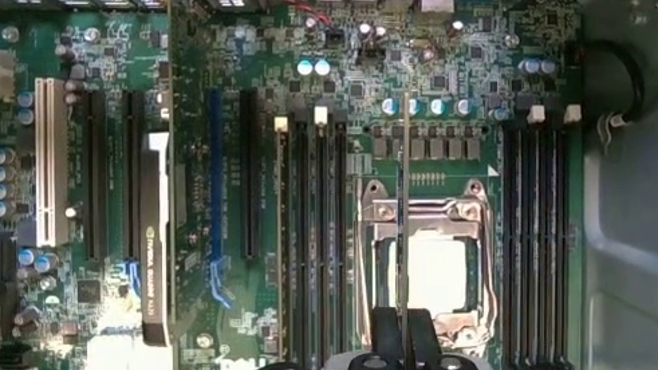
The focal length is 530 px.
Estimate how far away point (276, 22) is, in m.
0.29
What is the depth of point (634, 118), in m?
0.26
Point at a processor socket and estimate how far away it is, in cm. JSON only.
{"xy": [449, 263], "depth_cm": 28.7}
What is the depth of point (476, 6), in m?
0.29
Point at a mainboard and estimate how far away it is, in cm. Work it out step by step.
Position in the image: (220, 227)
Opposite edges: (16, 239), (579, 135)
Span in the image = √((579 - 16)² + (239 - 135)²) = 573 px
Physical span ≈ 31.0 cm
Distance = focal length · physical span / span in the image = 530 · 31.0 / 573 = 28.7 cm
